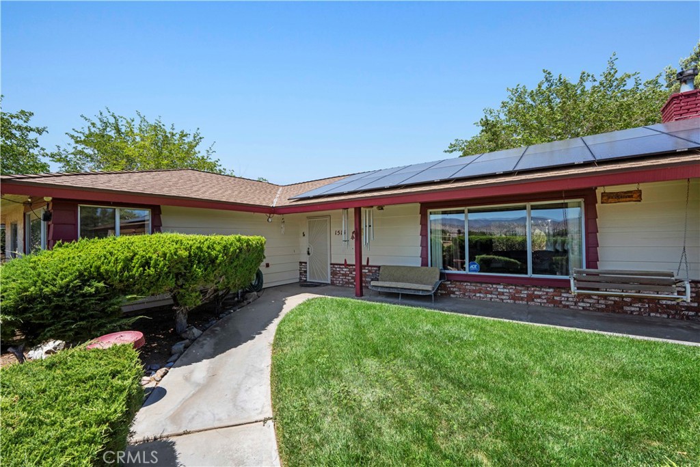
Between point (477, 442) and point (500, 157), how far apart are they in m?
7.08

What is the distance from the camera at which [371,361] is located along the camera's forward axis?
374 cm

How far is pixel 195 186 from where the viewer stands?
26.7 ft

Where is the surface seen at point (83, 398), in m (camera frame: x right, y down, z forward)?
(-1.67, 1.03, 1.78)

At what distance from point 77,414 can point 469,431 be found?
2837 mm

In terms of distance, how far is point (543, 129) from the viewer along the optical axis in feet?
58.4

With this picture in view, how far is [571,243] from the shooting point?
6.22 metres

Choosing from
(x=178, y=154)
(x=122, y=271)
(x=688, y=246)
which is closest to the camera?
(x=122, y=271)

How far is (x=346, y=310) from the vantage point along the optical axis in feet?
19.6

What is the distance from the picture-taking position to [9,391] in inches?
69.8

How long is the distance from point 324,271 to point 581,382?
792 centimetres

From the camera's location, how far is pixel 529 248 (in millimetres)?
6586

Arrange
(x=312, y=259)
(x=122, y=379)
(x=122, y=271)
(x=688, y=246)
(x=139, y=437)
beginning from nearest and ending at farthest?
1. (x=122, y=379)
2. (x=139, y=437)
3. (x=122, y=271)
4. (x=688, y=246)
5. (x=312, y=259)

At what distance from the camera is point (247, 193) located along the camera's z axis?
9.62m

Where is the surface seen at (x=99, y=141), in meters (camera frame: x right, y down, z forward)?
(-18.41, -6.78, 20.92)

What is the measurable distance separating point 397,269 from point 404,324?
3220 millimetres

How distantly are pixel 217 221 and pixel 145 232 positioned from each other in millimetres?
1789

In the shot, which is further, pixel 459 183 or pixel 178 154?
pixel 178 154

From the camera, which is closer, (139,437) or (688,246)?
(139,437)

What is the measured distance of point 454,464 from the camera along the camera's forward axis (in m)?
2.15

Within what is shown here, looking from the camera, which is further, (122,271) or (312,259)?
(312,259)

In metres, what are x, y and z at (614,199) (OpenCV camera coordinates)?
(5.35, -0.68, 5.77)

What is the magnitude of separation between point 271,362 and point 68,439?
2.80 m
